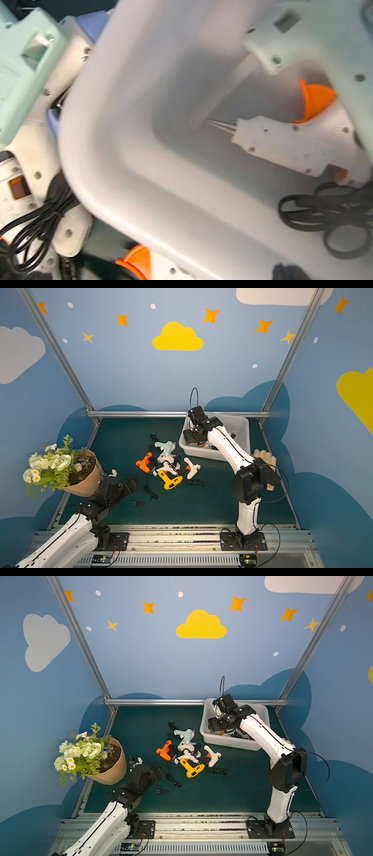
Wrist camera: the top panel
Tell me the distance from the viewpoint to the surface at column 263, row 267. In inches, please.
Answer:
Approximately 6.8 in
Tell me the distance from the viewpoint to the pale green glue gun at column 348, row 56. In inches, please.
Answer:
Approximately 9.0 in
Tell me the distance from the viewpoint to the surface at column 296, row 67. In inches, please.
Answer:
Approximately 11.0 in
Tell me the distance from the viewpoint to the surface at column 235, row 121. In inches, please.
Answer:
Approximately 11.0 in
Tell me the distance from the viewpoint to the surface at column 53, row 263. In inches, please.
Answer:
Approximately 10.8 in
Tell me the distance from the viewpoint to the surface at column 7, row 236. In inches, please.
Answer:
Approximately 10.4 in
